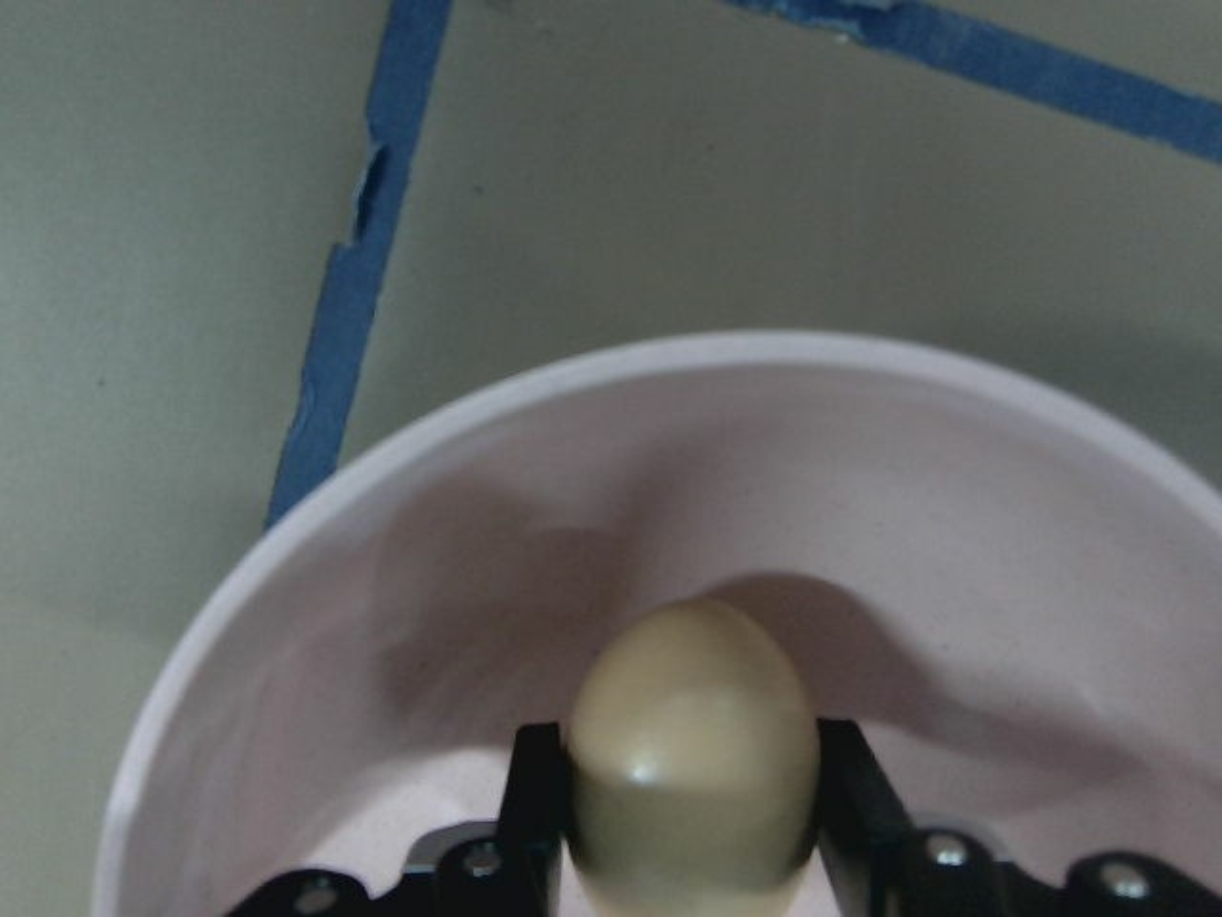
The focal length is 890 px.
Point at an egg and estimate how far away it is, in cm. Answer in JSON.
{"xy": [694, 736], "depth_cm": 13.4}
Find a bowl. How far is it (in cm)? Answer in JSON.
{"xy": [982, 568], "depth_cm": 14.2}
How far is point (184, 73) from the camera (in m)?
0.150
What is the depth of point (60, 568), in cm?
16.1
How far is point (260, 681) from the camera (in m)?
0.120
